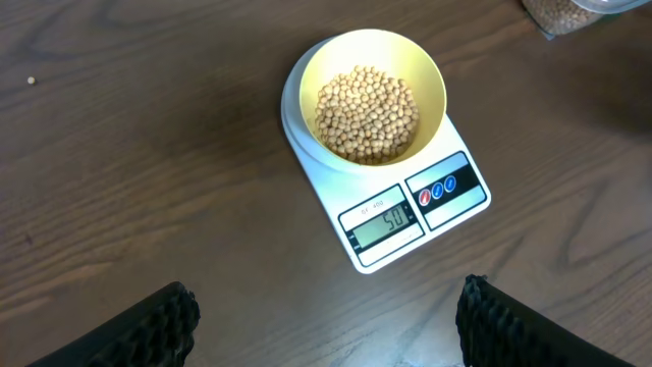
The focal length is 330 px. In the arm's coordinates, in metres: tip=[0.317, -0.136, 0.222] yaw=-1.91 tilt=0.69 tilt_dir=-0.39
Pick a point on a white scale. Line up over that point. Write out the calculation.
White scale: at (392, 209)
Where the gripper would land: (316, 274)
Offset right in the image ≈ 0.070 m
Offset up in the image ≈ 0.060 m
Image right, in the arm's axes = (cos(yaw), sin(yaw)) = (cos(-1.91), sin(-1.91)) = (-0.333, -0.943)
Image up, in the arm's axes = (-sin(yaw), cos(yaw)) = (0.943, -0.333)
Move = offset right * image right + offset up * image up = 0.070 * (-0.333, -0.943) + 0.060 * (0.943, -0.333) = (0.033, -0.086) m
Target = tip + move = (0.317, -0.136) + (0.033, -0.086) = (0.350, -0.222) m
Distance to move = sqrt(0.033^2 + (-0.086)^2) = 0.092 m
Already lined up (within 0.02 m)? 0.092 >= 0.02, so no
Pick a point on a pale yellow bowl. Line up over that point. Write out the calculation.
Pale yellow bowl: at (365, 47)
Where the gripper would land: (316, 274)
Offset right in the image ≈ 0.038 m
Offset up in the image ≈ 0.195 m
Image right, in the arm's axes = (cos(yaw), sin(yaw)) = (cos(-1.91), sin(-1.91)) = (-0.333, -0.943)
Image up, in the arm's axes = (-sin(yaw), cos(yaw)) = (0.943, -0.333)
Move = offset right * image right + offset up * image up = 0.038 * (-0.333, -0.943) + 0.195 * (0.943, -0.333) = (0.171, -0.101) m
Target = tip + move = (0.317, -0.136) + (0.171, -0.101) = (0.488, -0.237) m
Distance to move = sqrt(0.171^2 + (-0.101)^2) = 0.199 m
Already lined up (within 0.02 m)? 0.199 >= 0.02, so no
